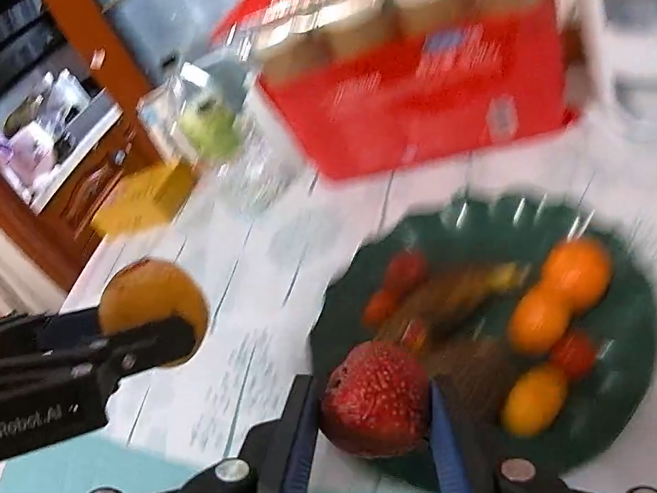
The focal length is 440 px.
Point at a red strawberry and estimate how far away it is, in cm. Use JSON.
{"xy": [377, 408], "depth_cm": 10.3}
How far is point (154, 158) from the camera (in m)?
1.671
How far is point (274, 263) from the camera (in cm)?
43.7
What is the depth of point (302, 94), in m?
0.379
